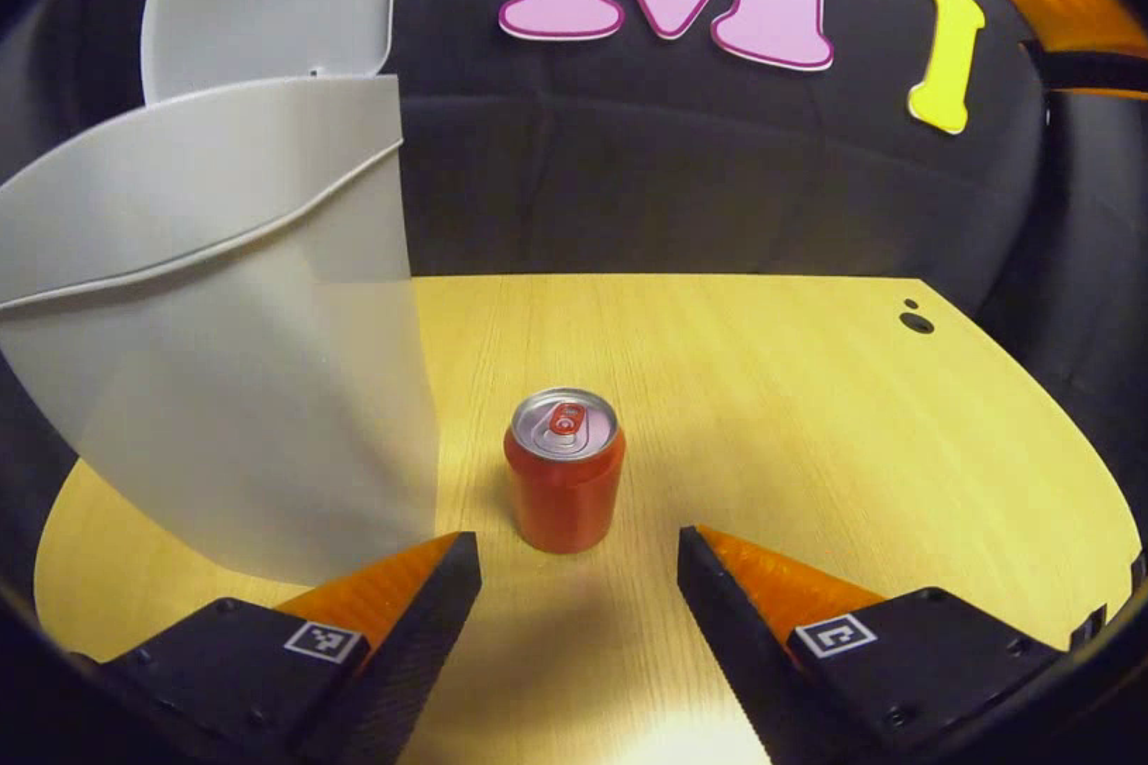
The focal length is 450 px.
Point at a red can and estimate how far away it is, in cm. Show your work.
Location: (561, 441)
Edges: (512, 471), (620, 471)
Apparent size = 620 - 512 = 108 px
Real size ≈ 5.5 cm
Distance = focal length × real size / apparent size = 450 × 5.5 / 108 = 22.9 cm
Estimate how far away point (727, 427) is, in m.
0.37
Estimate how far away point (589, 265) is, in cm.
59.0
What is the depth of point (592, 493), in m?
0.22
